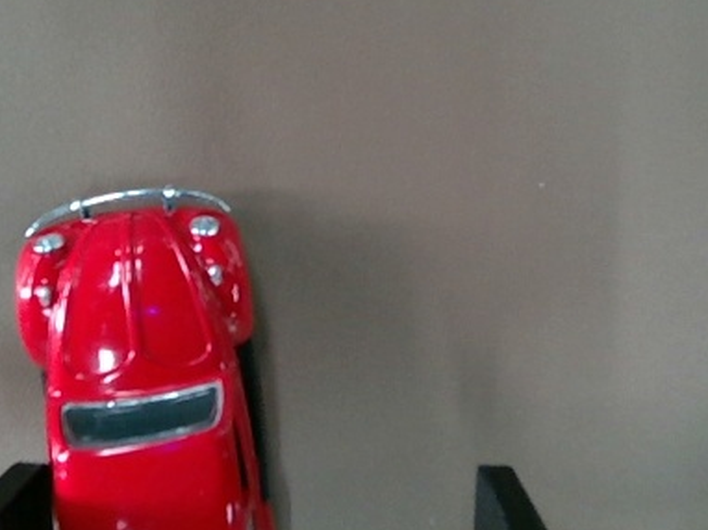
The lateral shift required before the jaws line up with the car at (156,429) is 1.9cm left.
